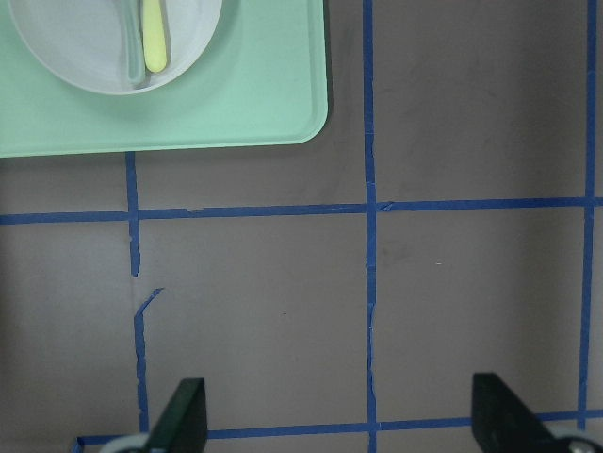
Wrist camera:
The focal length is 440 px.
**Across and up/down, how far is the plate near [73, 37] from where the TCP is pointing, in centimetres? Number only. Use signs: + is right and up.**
-23.9, 21.6

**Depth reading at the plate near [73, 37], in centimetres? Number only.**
42.6

